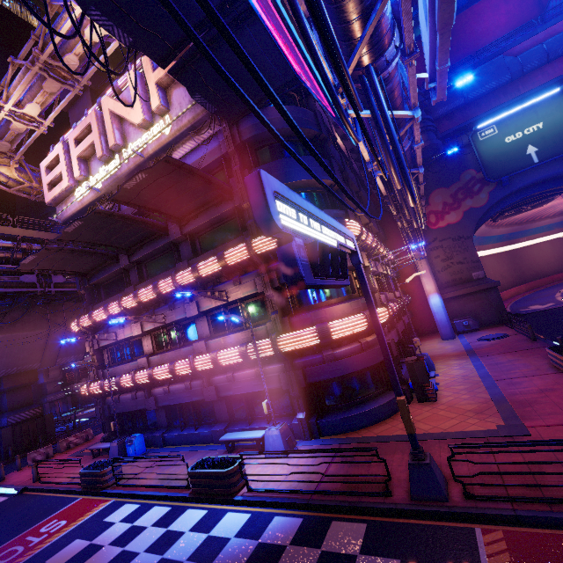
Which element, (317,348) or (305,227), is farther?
(317,348)

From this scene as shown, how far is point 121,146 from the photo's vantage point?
17125 mm

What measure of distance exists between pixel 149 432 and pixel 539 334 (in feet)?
90.2

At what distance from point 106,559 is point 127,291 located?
1362 centimetres

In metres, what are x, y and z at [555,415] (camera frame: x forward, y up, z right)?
(9.23, -4.40, 8.98)

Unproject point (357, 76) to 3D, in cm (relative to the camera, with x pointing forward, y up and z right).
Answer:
(752, 546, 203)

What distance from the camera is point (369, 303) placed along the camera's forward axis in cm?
807

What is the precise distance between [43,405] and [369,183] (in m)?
63.6

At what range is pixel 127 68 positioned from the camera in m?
9.49

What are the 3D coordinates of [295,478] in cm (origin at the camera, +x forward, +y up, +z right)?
(970, -677, 47)

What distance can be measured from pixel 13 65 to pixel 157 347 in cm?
2047

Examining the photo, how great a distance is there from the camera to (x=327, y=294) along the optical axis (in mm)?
13766

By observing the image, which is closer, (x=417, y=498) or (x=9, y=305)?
(x=417, y=498)

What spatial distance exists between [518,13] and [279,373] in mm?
52307

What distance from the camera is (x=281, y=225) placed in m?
3.94

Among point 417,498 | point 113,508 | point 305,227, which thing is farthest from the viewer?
point 113,508

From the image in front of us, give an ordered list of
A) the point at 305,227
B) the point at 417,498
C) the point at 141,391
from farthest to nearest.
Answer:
the point at 141,391, the point at 417,498, the point at 305,227

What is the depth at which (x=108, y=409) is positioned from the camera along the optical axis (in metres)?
19.5

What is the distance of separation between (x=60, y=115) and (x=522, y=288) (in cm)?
10307

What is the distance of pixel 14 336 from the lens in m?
26.4

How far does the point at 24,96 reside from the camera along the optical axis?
19.4 meters

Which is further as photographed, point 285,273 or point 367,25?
point 367,25

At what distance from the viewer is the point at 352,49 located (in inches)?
265
